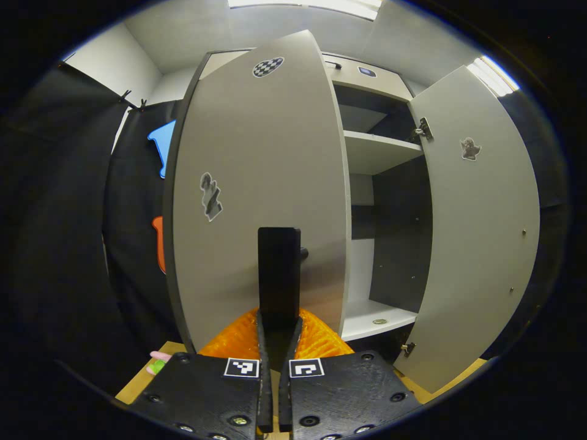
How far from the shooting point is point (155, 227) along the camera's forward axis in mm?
619

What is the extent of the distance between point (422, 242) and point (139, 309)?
3.366 ft

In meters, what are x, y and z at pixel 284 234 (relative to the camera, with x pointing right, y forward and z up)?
(-0.006, 0.124, -0.010)

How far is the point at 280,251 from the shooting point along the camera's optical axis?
12.3cm

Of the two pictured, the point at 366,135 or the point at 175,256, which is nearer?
the point at 175,256

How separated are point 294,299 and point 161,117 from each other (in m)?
1.026

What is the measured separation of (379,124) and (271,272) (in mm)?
552

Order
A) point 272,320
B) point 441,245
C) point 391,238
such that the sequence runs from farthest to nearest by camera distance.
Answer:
point 391,238 → point 441,245 → point 272,320

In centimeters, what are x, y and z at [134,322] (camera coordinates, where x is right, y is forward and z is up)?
(-69.3, 53.2, -51.6)

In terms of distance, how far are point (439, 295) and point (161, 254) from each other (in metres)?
0.860

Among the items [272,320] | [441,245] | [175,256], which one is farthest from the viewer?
[441,245]

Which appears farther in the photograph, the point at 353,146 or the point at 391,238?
the point at 391,238

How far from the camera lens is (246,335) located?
95 millimetres

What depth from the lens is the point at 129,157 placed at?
59.0cm

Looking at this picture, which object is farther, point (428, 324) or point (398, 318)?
point (398, 318)

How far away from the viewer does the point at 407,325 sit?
1.176 feet

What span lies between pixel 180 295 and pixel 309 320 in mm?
221

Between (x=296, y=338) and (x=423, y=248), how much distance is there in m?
0.387

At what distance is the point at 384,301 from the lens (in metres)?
0.494

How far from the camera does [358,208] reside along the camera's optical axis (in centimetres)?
57.4

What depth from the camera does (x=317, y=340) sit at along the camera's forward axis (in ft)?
0.289

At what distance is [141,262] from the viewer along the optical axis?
1.911 feet

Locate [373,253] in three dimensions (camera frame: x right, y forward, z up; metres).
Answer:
(0.256, 0.584, -0.119)
